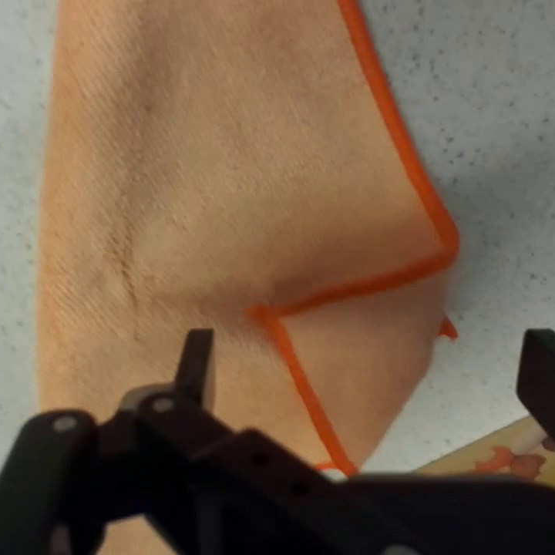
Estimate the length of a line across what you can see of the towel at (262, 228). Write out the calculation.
Physical size ≈ 16.1 cm
Edge pixels: (42, 208), (457, 246)
Size in the image = √((457 - 42)² + (246 - 208)²) = 417 px
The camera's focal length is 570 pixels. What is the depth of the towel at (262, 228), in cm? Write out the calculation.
Depth = focal length × physical size / size in the image = 570 × 16.1 / 417 = 22.0 cm
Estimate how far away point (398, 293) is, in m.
0.24
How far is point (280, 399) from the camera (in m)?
0.25
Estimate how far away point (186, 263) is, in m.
0.21
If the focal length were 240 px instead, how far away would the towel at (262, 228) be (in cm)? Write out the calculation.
Depth = focal length × physical size / size in the image = 240 × 16.1 / 417 = 9.3 cm
